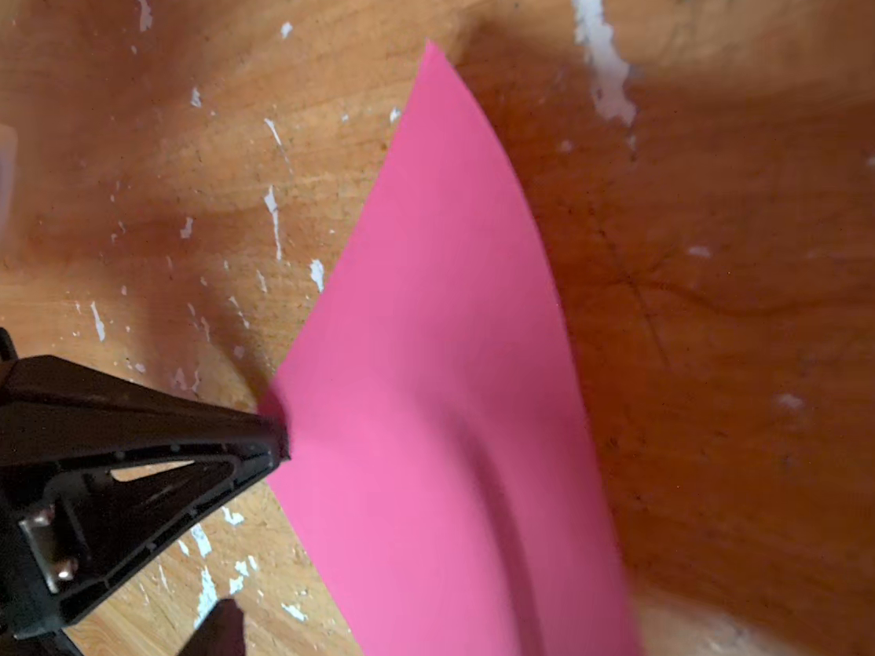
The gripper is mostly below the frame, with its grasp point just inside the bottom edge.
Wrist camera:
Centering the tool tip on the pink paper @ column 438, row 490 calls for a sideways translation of 1.5 cm right.
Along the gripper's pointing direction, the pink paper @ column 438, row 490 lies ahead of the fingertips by 4.2 cm.
